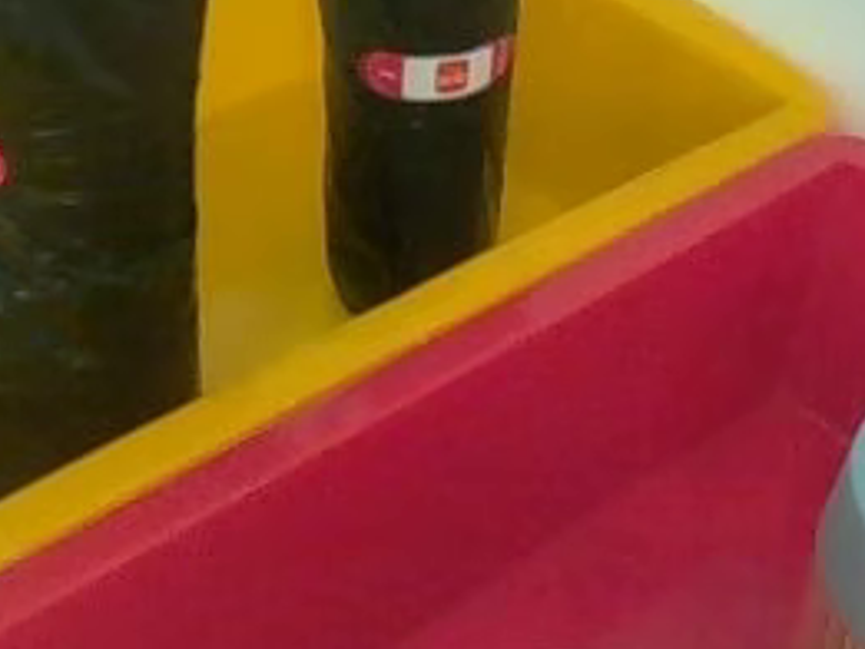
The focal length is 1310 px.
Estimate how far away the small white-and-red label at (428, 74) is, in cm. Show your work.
Actual span: about 3.1 cm
Edge pixels: (367, 82), (512, 65)
Span in the image = sqrt((512 - 367)^2 + (82 - 65)^2) = 146 px
Depth = focal length * actual span / span in the image = 1310 * 3.1 / 146 = 27.8 cm
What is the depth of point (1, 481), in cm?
25.0
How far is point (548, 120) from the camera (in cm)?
33.6
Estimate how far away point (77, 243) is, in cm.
21.3
